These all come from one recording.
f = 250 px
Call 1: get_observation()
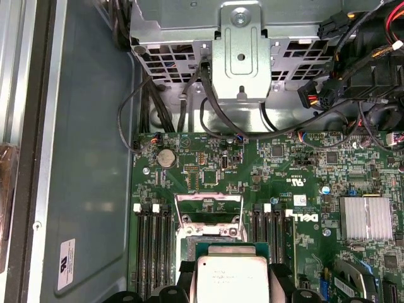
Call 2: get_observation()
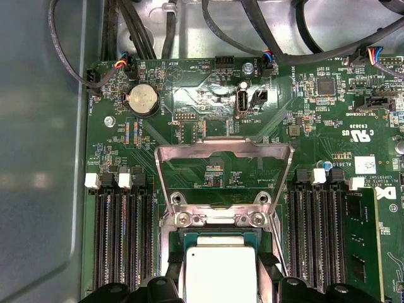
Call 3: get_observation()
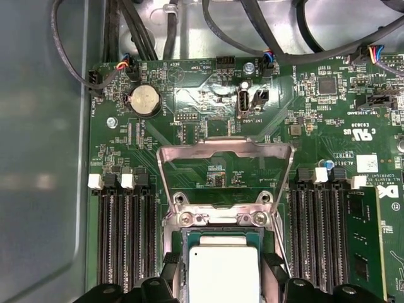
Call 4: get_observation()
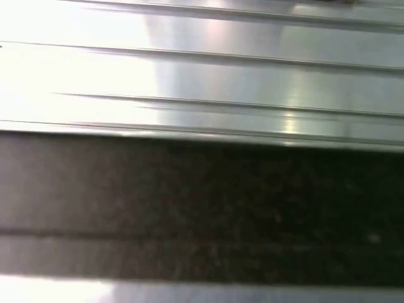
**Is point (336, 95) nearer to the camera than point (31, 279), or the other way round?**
point (31, 279)

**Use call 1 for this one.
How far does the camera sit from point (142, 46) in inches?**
8.7 inches

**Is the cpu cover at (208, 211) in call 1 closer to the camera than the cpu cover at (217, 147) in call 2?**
no

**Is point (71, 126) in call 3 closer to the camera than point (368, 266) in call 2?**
no

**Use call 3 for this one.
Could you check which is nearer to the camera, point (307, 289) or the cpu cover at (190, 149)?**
point (307, 289)

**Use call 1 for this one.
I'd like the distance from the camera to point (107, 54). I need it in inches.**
8.9 inches

